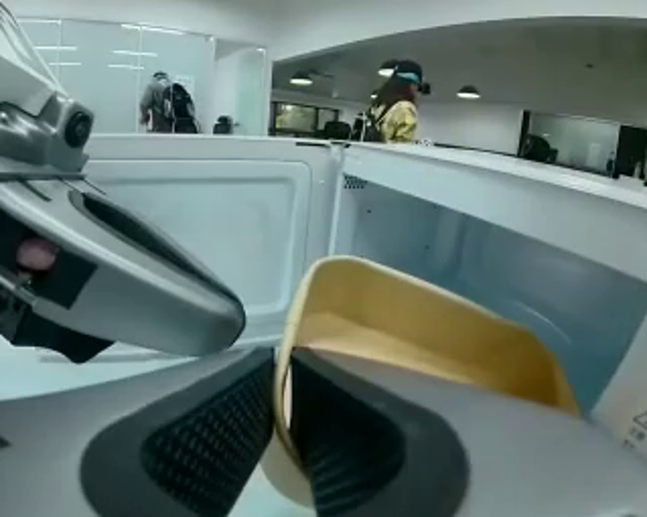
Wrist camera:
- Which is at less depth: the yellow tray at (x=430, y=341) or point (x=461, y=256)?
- The yellow tray at (x=430, y=341) is nearer the lens.
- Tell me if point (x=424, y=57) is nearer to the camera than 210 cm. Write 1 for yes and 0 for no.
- 0
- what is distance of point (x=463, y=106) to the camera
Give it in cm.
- Close to 491.8 cm.
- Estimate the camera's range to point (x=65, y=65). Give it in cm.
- About 248.0 cm from the camera.
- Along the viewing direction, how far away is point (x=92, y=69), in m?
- Estimated at 2.699 m.
